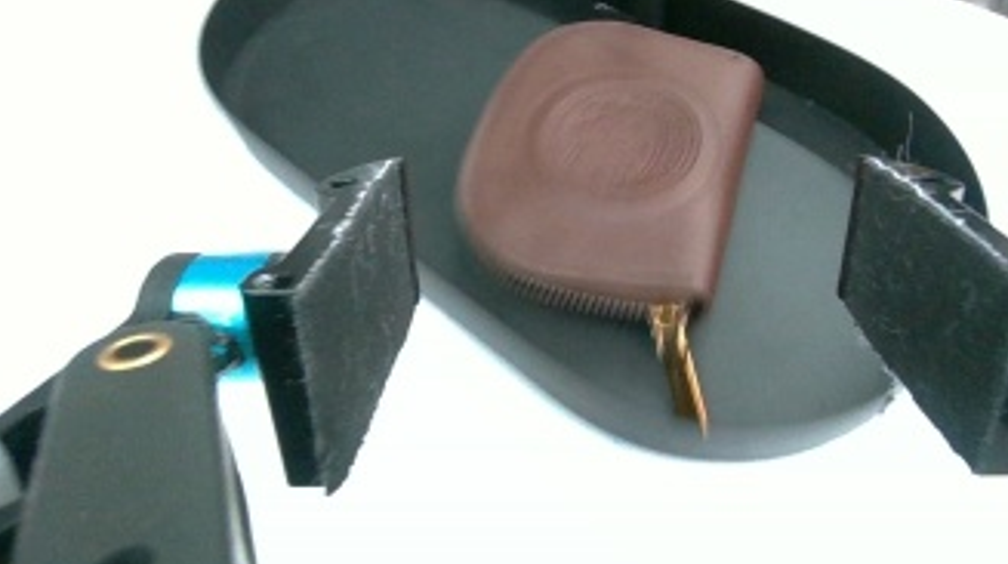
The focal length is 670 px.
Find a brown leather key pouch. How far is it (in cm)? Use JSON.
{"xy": [608, 171], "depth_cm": 20.3}
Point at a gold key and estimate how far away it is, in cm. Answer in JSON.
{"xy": [679, 371], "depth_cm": 18.7}
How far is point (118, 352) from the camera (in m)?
0.068
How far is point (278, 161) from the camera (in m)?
0.223
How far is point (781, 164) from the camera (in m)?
0.235
